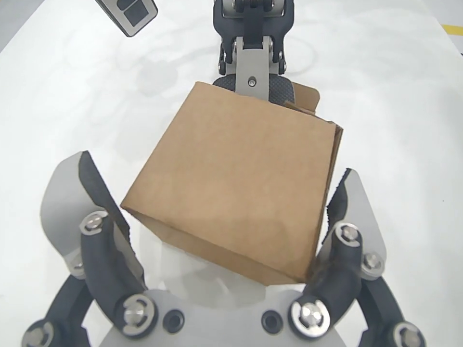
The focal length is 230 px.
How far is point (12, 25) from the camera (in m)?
1.386
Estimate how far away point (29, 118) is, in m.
0.216
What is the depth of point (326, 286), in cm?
6.9
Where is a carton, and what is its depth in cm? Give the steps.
Position in the image: (236, 186)
Edges: (163, 134), (326, 202)
Size in the image = √((326 - 163)² + (202 - 134)²) = 177 px
Actual size ≈ 8.3 cm
Depth = focal length · actual size / size in the image = 230 · 8.3 / 177 = 10.8 cm
